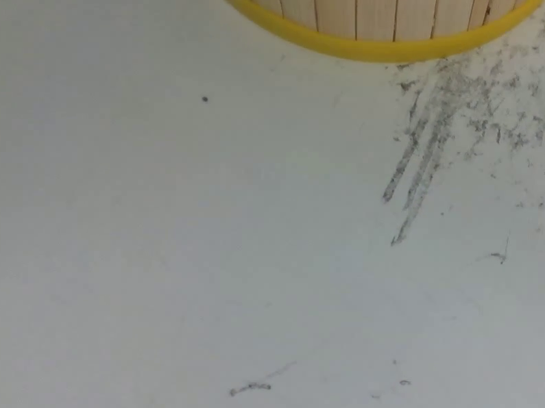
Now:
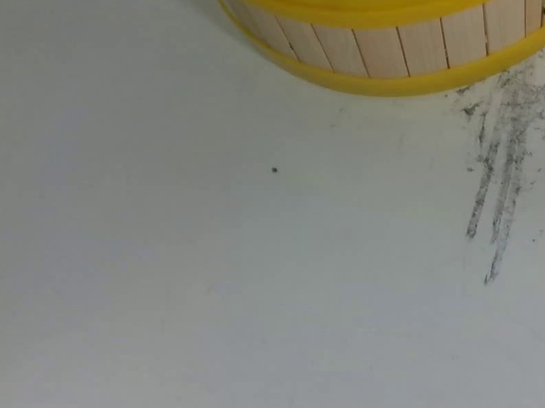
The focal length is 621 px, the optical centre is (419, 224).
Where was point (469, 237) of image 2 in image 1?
[385, 200]
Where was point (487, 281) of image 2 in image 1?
[394, 242]
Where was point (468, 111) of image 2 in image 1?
[404, 86]
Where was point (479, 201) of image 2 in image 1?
[399, 169]
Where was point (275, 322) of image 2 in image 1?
[179, 245]
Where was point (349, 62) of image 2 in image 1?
[302, 12]
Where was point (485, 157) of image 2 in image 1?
[412, 131]
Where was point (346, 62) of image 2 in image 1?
[298, 11]
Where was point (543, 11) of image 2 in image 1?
[488, 11]
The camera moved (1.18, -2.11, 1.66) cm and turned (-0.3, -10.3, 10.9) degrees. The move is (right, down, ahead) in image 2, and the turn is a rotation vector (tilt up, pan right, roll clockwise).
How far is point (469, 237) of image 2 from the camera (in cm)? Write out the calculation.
In image 1: (385, 200)
Lens distortion: small
Without the rotation = (385, 200) rotated by (0.3, 10.3, -10.9) degrees = (492, 193)
Shift in y = 193 − 237 = -44 px
Pixels from centre = 193 − 224 = -31 px
Depth = (focal length × move down − pixels from centre × move ahead) ÷ shift = (621 × (-2.11) − (-31) × 1.66) ÷ (-44) = (-1310.31 − (-51.46)) ÷ (-44) = -1258.85 ÷ (-44) = 28.6 cm
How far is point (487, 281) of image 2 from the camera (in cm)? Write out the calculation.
In image 1: (394, 242)
Lens distortion: small
Without the rotation = (394, 242) rotated by (0.3, 10.3, -10.9) degrees = (509, 233)
Shift in y = 233 − 281 = -48 px
Pixels from centre = 233 − 224 = 9 px
Depth = (focal length × move down − pixels from centre × move ahead) ÷ shift = (621 × (-2.11) − 9 × 1.66) ÷ (-48) = (-1310.31 − 14.94) ÷ (-48) = -1325.25 ÷ (-48) = 27.6 cm
